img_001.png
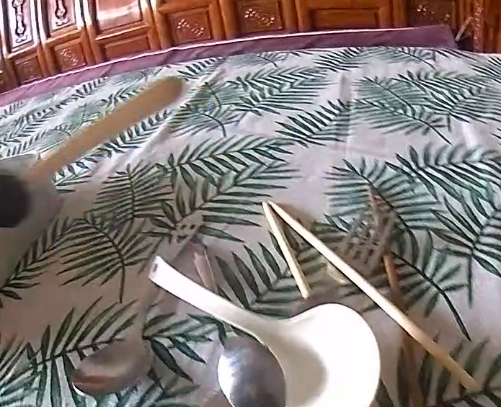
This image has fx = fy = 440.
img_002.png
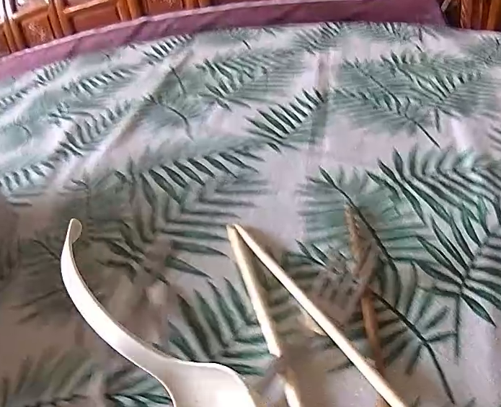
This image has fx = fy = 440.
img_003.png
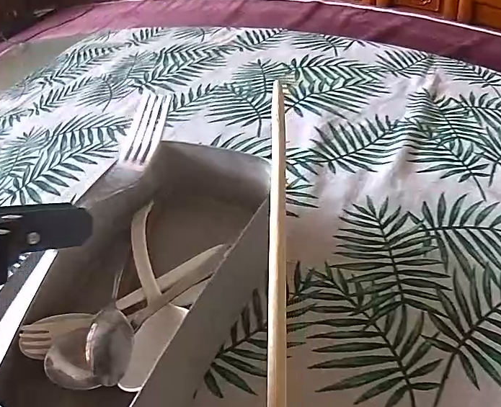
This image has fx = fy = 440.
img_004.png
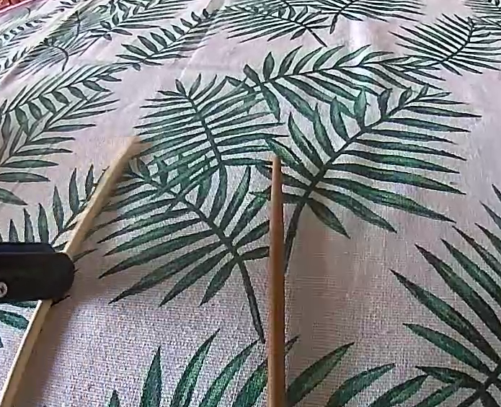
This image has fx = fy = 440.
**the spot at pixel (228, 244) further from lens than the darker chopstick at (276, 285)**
yes

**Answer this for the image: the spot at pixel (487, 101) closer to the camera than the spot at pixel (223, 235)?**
no

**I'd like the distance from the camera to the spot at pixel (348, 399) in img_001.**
It's roughly 16.7 centimetres from the lens.

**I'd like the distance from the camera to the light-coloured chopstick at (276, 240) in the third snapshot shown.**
Depth: 16.6 centimetres.

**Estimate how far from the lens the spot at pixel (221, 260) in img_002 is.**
Approximately 26.9 centimetres.

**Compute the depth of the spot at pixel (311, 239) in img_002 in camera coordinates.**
About 27.1 centimetres.

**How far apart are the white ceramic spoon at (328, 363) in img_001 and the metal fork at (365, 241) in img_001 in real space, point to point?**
That's roughly 10.4 centimetres.

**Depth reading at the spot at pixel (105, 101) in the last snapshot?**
The spot at pixel (105, 101) in the last snapshot sits about 27.8 centimetres away.

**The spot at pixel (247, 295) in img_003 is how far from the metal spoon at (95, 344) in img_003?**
Around 9.4 centimetres, point to point.

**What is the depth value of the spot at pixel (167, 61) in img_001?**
118.7 centimetres, roughly.

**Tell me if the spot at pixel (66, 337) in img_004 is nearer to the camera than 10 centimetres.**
no

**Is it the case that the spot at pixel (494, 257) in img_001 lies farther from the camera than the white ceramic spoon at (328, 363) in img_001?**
yes

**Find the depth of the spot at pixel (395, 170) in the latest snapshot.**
Somewhere near 18.8 centimetres.

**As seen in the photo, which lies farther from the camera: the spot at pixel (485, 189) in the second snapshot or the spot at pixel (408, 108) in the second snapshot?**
I think the spot at pixel (408, 108) in the second snapshot.

